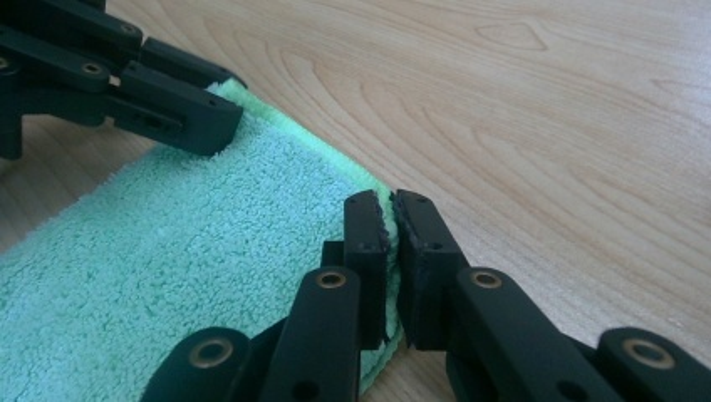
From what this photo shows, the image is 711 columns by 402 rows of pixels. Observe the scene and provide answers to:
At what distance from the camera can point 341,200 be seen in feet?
0.348

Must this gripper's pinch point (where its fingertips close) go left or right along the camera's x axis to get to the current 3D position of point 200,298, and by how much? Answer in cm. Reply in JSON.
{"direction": "left", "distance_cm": 4.9}

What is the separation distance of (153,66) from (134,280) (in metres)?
0.085

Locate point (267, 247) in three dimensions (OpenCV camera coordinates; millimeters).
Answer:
(-24, 13, 100)

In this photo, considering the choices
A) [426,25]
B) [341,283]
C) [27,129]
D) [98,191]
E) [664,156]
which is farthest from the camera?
[27,129]

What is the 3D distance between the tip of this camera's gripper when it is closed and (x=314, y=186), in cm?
2.4

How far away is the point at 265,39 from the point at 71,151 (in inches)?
4.38

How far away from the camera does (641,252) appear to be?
98 millimetres

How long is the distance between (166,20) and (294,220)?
7.72 inches

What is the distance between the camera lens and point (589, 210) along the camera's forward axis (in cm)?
10.7

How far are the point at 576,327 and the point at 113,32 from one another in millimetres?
173

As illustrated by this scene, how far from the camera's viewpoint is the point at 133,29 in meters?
0.135

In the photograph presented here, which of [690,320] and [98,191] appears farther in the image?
[98,191]

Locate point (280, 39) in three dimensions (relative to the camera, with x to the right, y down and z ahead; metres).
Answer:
(-0.038, -0.083, 0.186)

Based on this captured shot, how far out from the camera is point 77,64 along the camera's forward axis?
112 mm

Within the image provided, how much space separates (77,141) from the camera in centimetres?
18.1

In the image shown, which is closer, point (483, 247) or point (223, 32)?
point (483, 247)

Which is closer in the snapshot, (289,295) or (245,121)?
(289,295)

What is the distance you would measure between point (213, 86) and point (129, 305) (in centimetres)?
8.4

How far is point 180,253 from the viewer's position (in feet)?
0.341

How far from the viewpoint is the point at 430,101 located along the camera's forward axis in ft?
0.467

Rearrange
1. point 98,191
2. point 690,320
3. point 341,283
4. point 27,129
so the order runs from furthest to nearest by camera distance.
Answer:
point 27,129 → point 98,191 → point 690,320 → point 341,283

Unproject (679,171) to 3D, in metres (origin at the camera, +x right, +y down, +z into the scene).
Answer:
(0.096, -0.009, 0.107)

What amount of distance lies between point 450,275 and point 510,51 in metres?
0.115

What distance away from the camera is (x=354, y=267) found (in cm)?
7.3

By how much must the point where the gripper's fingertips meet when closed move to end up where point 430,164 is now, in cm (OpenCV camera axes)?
(1.7, -1.9, 1.5)

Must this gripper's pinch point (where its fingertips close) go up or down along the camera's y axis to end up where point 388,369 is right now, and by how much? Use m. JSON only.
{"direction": "down", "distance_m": 0.037}
